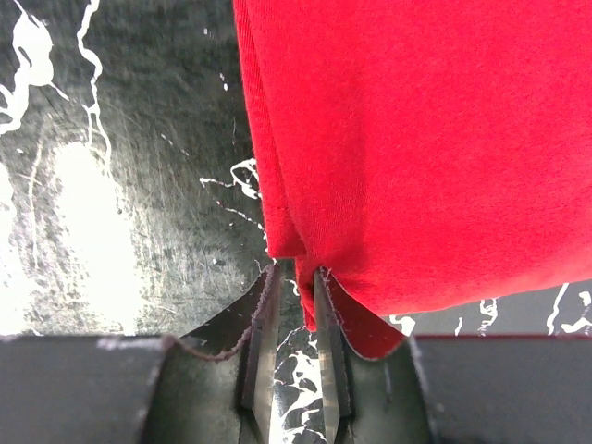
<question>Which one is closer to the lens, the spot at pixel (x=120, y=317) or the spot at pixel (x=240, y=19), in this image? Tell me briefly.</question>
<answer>Closer: the spot at pixel (x=240, y=19)</answer>
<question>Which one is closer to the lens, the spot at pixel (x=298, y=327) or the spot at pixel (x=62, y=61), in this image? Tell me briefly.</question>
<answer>Closer: the spot at pixel (x=62, y=61)</answer>
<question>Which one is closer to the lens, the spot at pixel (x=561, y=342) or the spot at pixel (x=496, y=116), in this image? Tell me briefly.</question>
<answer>Closer: the spot at pixel (x=561, y=342)</answer>
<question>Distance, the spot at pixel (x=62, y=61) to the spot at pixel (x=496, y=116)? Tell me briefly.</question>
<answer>6.0 inches</answer>
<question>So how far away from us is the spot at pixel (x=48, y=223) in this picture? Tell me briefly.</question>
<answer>Close to 5.7 inches.</answer>
